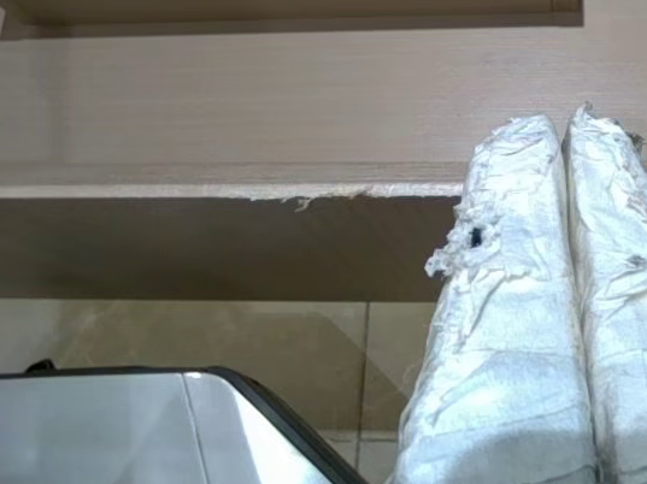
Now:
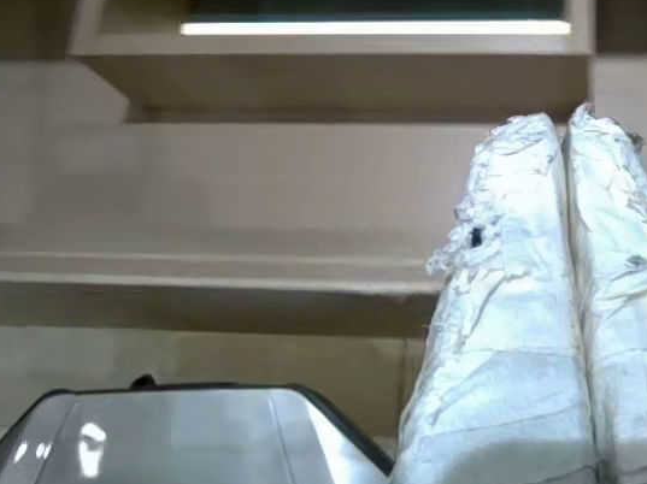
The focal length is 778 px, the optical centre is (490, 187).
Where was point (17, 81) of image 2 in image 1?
out of view
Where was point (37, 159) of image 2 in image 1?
out of view
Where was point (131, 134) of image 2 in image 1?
[11, 53]
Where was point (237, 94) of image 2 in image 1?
out of view
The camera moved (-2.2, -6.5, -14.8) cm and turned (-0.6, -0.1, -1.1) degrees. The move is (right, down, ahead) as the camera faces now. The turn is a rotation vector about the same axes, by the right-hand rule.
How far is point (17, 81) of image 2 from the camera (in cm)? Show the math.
Same point in image 1: out of view, so can't triangulate
Estimated depth ≈ 75.3 cm
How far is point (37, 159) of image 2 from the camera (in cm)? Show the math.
Same point in image 1: out of view, so can't triangulate
Estimated depth ≈ 72.8 cm
